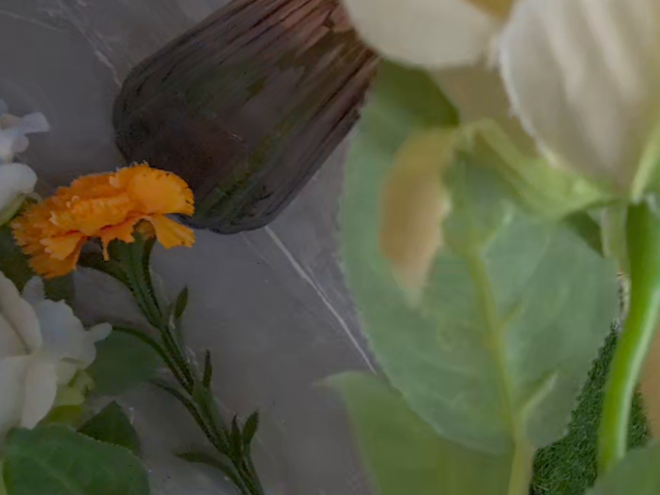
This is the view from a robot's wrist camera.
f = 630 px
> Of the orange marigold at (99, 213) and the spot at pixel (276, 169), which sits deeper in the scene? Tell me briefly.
The spot at pixel (276, 169), by depth.
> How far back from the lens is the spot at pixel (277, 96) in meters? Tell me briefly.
Depth: 0.382 m.
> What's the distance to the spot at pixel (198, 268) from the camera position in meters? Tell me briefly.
Somewhere near 0.438 m.
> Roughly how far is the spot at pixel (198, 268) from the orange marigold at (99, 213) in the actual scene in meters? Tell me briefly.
Best guess: 0.097 m.
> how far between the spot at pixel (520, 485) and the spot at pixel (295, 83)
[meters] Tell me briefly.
Around 0.313 m, point to point.
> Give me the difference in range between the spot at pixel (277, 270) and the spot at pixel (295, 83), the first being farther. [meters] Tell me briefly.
0.099 m behind.
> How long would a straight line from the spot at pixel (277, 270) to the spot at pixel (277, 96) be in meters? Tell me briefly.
About 0.128 m, straight-line.
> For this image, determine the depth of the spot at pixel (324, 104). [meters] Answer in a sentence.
The spot at pixel (324, 104) sits about 0.378 m away.
